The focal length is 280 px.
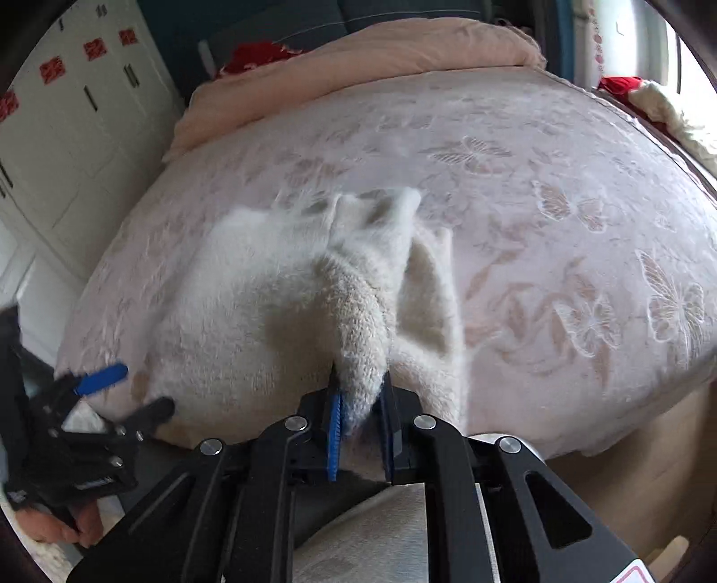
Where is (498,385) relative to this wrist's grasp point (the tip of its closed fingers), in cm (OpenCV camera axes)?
(11.9, 3.4, 8.3)

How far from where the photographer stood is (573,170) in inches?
13.21

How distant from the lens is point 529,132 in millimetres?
427

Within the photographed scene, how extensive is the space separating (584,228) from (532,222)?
0.08 metres

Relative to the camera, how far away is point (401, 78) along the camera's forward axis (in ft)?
2.68

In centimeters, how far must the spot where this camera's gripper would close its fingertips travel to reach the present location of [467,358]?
14.0

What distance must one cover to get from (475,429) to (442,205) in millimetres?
279

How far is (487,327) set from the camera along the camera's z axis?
0.24 meters

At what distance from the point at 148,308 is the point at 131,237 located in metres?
0.43

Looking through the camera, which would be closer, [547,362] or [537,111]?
[547,362]

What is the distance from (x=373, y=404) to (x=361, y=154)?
0.49 metres

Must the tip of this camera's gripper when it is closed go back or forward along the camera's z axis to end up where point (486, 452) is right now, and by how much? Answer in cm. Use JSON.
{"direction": "back", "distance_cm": 6.1}

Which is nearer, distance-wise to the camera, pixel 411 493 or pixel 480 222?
pixel 411 493

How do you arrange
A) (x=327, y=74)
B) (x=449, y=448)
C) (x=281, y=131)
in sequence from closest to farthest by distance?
(x=449, y=448) < (x=281, y=131) < (x=327, y=74)

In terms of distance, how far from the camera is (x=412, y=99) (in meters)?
0.62

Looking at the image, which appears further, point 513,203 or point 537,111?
point 537,111

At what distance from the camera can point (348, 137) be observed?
0.53 meters

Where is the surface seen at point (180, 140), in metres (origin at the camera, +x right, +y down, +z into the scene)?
(-0.823, -0.745, 0.910)

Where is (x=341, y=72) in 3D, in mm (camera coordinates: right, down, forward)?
(-72, -890, 798)

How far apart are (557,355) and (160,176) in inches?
53.87

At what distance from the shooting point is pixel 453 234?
0.31 meters

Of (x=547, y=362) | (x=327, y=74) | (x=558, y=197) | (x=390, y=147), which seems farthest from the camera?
(x=327, y=74)

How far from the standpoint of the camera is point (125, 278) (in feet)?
1.56

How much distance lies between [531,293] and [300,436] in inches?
10.33

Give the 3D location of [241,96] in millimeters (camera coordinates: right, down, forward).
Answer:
(-478, -836, 817)

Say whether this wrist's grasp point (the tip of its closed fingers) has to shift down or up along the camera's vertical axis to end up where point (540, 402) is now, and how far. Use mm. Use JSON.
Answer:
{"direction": "down", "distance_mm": 49}

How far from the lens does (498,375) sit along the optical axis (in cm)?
21.6
